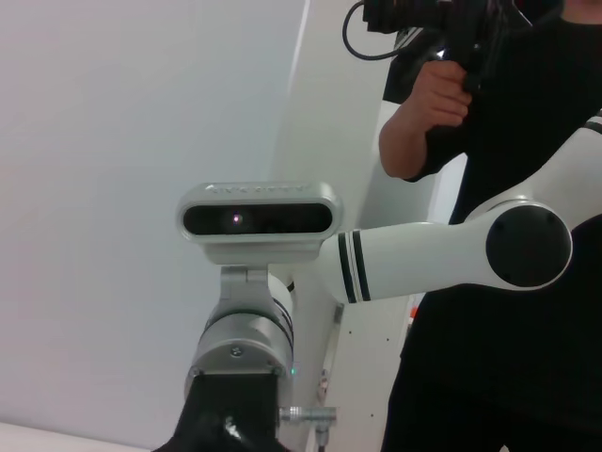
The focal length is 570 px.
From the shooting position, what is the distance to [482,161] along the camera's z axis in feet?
2.762

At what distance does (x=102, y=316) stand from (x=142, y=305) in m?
0.049

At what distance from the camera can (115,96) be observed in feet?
2.376

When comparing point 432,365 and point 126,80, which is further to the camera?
point 432,365

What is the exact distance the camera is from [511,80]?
0.791m

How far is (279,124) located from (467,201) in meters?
0.325

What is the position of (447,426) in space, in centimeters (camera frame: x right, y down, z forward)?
(23.6, 30.7, 89.5)

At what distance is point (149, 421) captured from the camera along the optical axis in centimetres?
71.7

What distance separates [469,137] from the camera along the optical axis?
0.853m

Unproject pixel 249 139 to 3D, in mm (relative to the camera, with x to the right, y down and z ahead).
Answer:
(-58, -114, 734)

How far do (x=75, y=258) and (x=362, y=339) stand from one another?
3.897ft

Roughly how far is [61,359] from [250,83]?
0.416m

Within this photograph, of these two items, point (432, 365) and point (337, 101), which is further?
point (337, 101)

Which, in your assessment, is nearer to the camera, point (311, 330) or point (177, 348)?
point (177, 348)

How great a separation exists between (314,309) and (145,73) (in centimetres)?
118.7

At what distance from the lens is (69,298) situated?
71.1 centimetres

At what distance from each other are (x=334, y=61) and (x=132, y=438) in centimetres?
103.9

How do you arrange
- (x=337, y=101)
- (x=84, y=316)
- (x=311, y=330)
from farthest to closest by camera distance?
(x=311, y=330) → (x=337, y=101) → (x=84, y=316)

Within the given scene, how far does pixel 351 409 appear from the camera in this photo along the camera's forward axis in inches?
69.00

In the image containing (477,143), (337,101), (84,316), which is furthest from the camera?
(337,101)

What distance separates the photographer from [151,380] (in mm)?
718

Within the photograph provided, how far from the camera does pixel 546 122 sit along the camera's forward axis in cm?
76.1

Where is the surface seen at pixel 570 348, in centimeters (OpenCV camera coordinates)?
(34.9, 15.3, 73.3)
